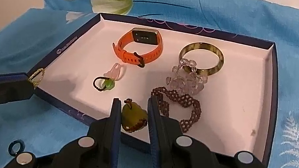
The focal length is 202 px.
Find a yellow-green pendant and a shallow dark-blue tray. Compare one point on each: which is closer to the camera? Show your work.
Yellow-green pendant: pixel (133, 116), depth ≈ 11.7 cm
Shallow dark-blue tray: pixel (271, 100), depth ≈ 17.2 cm
Compare the depths: 11.7 < 17.2
Closer to the camera: yellow-green pendant
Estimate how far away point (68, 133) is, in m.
0.21
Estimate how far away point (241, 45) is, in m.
0.25
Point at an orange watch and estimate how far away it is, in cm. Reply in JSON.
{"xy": [140, 46], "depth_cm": 30.7}
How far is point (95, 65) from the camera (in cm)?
29.1
